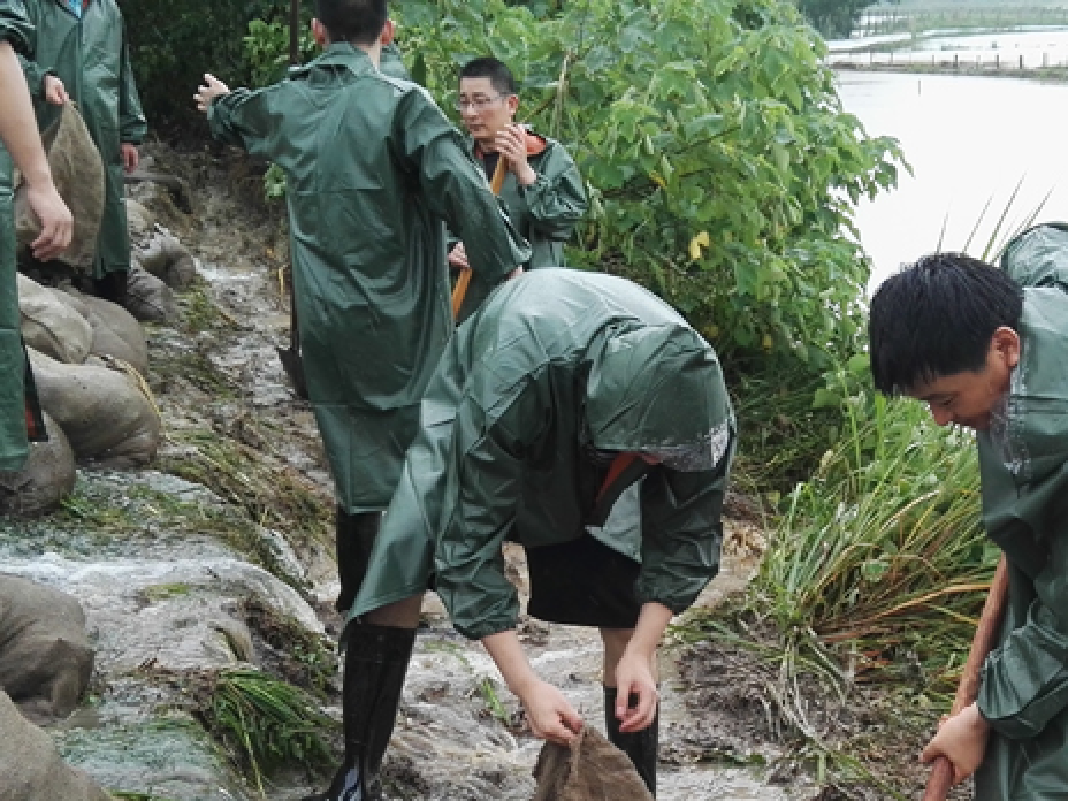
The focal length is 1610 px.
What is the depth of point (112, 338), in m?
5.992
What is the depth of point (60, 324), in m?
5.258
